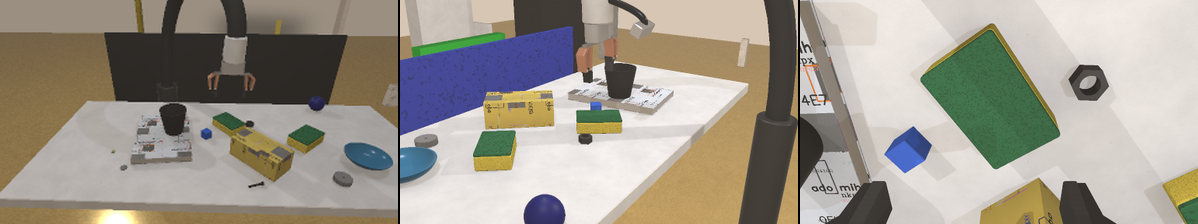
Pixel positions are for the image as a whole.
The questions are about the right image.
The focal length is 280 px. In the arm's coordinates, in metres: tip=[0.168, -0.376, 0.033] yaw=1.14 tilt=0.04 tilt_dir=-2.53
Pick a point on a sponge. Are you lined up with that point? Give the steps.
Sponge: at (991, 98)
Where the gripper would land: (987, 111)
Offset right in the image ≈ 0.004 m
Offset up in the image ≈ 0.012 m
Image right, in the arm's axes = (cos(yaw), sin(yaw)) = (cos(1.14), sin(1.14)) = (0.418, 0.909)
Image up, in the arm's axes = (-sin(yaw), cos(yaw)) = (-0.909, 0.418)
Move = offset right × image right + offset up × image up = 0.004 × (0.418, 0.909) + 0.012 × (-0.909, 0.418) = (-0.009, 0.009) m
Goal = tip + move = (0.168, -0.376) + (-0.009, 0.009) = (0.159, -0.367) m
Distance to move = √((-0.009)² + 0.009²) = 0.013 m
Lined up (within 0.02 m)? 0.013 < 0.02, so yes
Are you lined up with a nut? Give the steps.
Nut: at (1094, 88)
Where the gripper would land: (987, 111)
Offset right in the image ≈ 0.087 m
Offset up in the image ≈ 0.010 m
Image right, in the arm's axes = (cos(yaw), sin(yaw)) = (cos(1.14), sin(1.14)) = (0.418, 0.909)
Image up, in the arm's axes = (-sin(yaw), cos(yaw)) = (-0.909, 0.418)
Move = offset right × image right + offset up × image up = 0.087 × (0.418, 0.909) + 0.010 × (-0.909, 0.418) = (0.027, 0.083) m
Goal = tip + move = (0.168, -0.376) + (0.027, 0.083) = (0.195, -0.293) m
Distance to move = √(0.027² + 0.083²) = 0.087 m
Lined up (within 0.02 m)? 0.087 ≥ 0.02, so no
